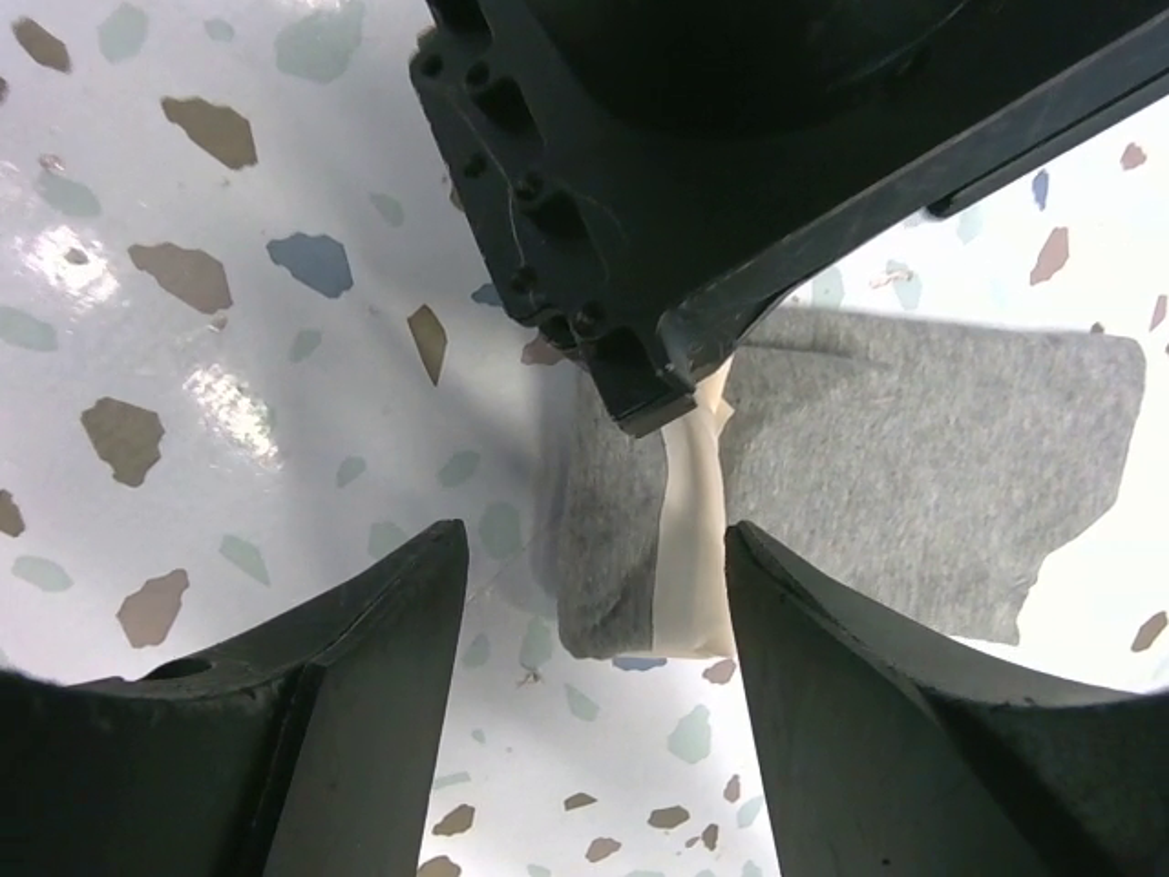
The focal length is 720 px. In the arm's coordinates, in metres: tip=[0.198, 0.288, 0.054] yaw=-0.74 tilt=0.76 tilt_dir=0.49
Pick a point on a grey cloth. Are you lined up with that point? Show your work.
Grey cloth: at (923, 457)
Where the gripper would land, going straight down: (566, 512)
Error right in the image ≈ 0.121 m
Error up in the image ≈ 0.002 m
Image right, in the arm's axes = (cos(yaw), sin(yaw)) = (cos(-0.74), sin(-0.74)) = (0.738, -0.674)
Image up, in the arm's axes = (-sin(yaw), cos(yaw)) = (0.674, 0.738)
Move = error right * image right + error up * image up = 0.121 * (0.738, -0.674) + 0.002 * (0.674, 0.738) = (0.091, -0.080) m
Goal = tip + move = (0.198, 0.288) + (0.091, -0.080) = (0.289, 0.208) m
Length of the move = sqrt(0.091^2 + (-0.080)^2) = 0.121 m
Lined up (within 0.02 m)? 0.121 >= 0.02, so no
